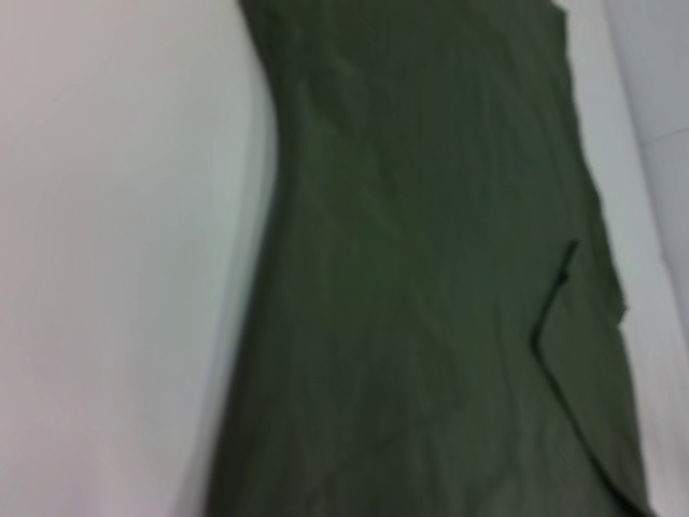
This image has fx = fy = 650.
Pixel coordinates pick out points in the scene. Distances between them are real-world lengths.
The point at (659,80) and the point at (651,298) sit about 15.5 in from each other.
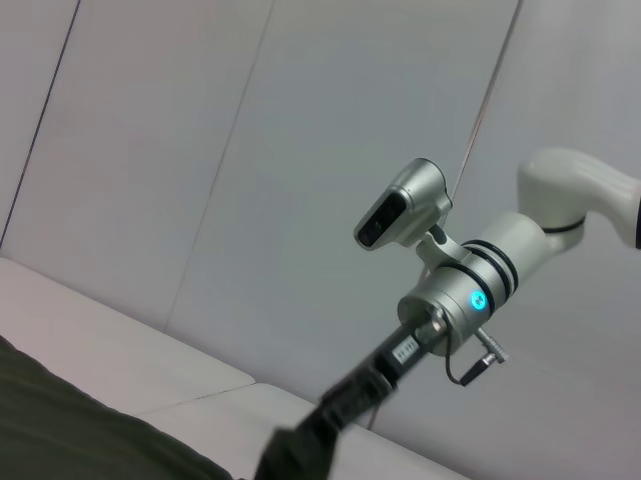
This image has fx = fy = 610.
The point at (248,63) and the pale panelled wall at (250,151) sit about 5.4 in from each other.
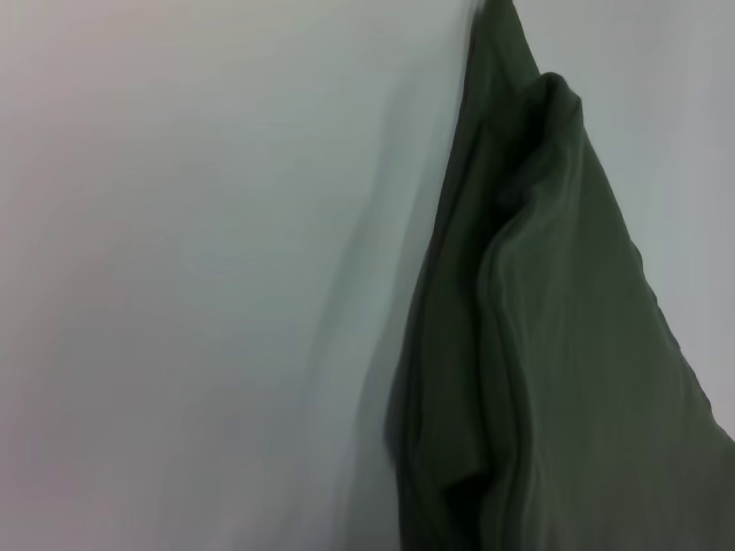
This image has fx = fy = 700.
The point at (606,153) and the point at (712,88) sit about 15.1 in from each other.
